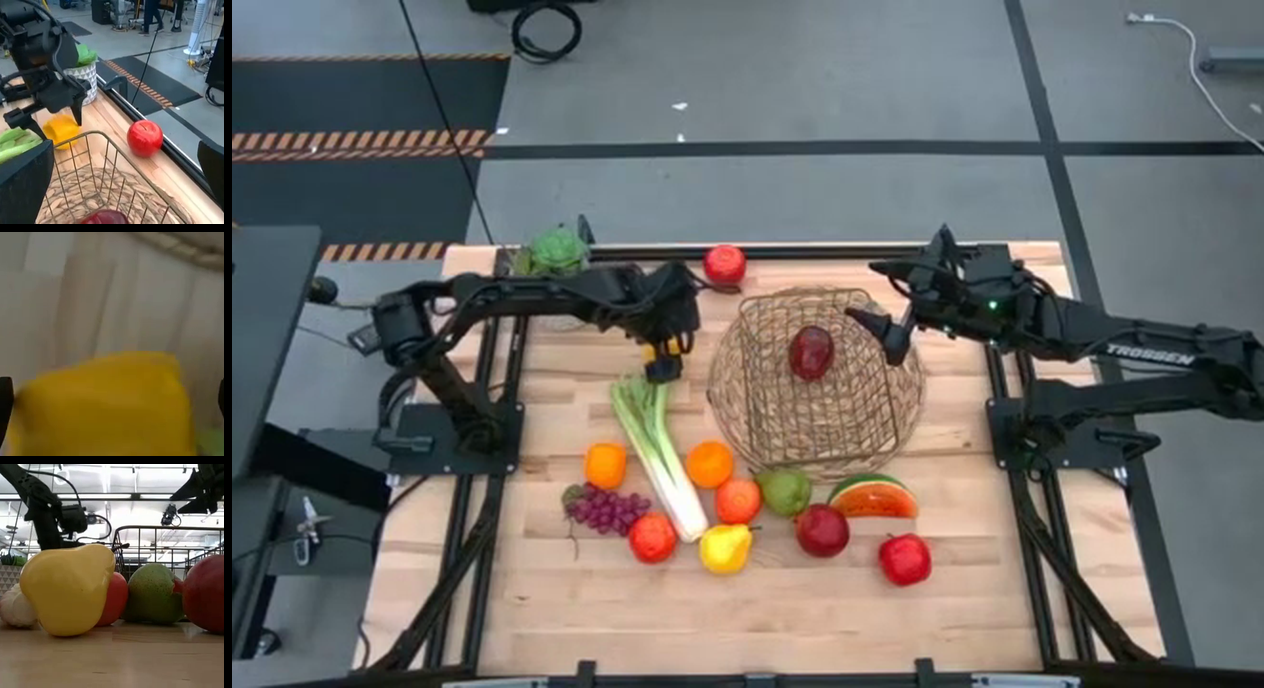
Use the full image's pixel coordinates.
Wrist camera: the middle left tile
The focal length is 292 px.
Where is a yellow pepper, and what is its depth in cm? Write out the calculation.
Pixel: (103, 425)
Endpoints: (8, 426), (193, 426)
Size in the image = 193 - 8 = 185 px
Real size: about 6.0 cm
Depth = focal length * real size / size in the image = 292 * 6.0 / 185 = 9.5 cm
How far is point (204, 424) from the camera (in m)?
0.144
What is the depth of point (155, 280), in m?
0.145
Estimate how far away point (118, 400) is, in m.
0.088
